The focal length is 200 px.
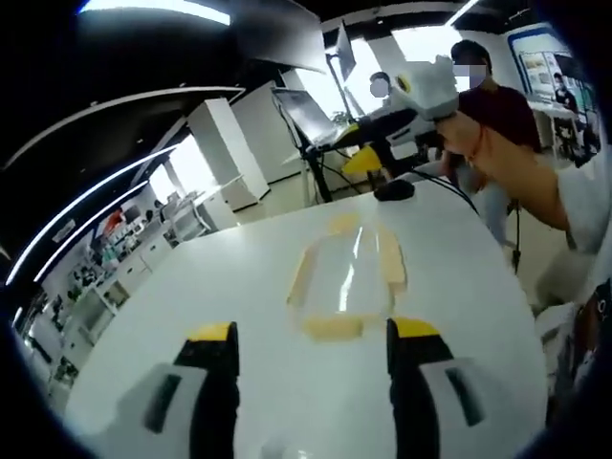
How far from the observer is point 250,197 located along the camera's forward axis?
388.1 centimetres

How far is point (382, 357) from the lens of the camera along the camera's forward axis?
160 millimetres

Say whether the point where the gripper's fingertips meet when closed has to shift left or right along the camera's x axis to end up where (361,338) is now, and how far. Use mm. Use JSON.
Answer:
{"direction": "right", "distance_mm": 59}

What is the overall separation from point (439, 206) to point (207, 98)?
4.674 metres

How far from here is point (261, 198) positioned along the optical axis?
161.47 inches

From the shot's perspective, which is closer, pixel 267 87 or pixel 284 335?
pixel 284 335

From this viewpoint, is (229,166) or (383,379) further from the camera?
(229,166)

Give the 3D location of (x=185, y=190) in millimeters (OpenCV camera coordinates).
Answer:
(-3470, -1070, 4832)

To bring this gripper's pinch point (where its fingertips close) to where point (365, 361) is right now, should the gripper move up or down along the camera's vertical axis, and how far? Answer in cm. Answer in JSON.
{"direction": "down", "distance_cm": 8.2}

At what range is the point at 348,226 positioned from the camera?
0.404 meters

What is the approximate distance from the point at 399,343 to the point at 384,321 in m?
0.132

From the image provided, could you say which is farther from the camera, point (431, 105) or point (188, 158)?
point (188, 158)

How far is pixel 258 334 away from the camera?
0.808 ft

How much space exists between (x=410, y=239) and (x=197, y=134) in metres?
4.675

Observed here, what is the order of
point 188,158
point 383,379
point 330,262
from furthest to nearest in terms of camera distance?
point 188,158, point 330,262, point 383,379

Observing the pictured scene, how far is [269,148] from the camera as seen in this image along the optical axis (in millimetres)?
4289

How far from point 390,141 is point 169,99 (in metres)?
3.959

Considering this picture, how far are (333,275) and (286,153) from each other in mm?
4378

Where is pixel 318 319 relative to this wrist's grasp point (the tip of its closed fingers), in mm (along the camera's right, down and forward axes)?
(14, 63, 110)

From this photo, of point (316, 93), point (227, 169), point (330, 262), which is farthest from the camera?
point (227, 169)

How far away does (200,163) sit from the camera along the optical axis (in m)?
4.325

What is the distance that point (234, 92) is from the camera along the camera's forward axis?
12.166ft

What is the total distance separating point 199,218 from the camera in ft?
7.704

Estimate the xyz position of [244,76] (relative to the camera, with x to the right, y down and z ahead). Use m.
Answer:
(-1.425, -3.339, 3.296)

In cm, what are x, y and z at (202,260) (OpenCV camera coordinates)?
(-33.6, 9.9, 56.4)

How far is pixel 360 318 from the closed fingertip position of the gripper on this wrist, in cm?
12.0

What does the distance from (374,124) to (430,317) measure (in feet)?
0.793
